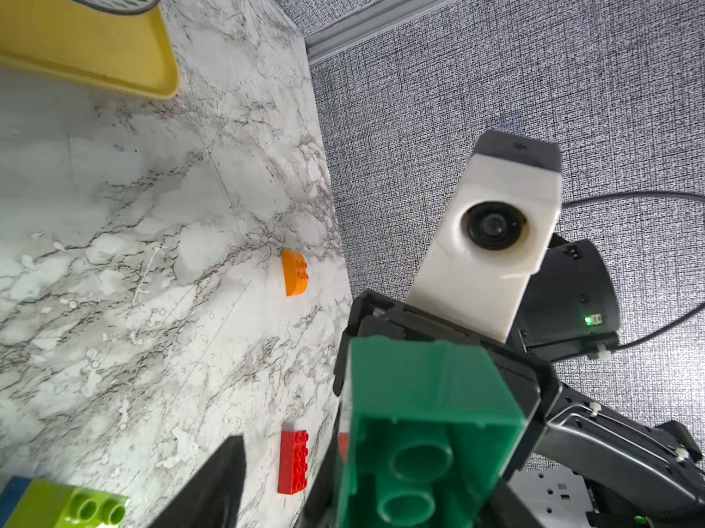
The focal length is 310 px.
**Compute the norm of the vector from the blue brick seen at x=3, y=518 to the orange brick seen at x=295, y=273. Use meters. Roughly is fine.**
It comes to 0.32 meters.

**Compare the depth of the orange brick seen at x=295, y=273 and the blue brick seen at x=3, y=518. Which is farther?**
I think the orange brick.

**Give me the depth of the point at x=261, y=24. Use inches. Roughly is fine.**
It's roughly 18 inches from the lens.

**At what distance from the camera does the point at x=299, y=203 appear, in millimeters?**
About 506 millimeters from the camera.

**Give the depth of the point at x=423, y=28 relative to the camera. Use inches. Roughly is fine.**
The depth is 24 inches.

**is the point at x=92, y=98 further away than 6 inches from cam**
Yes

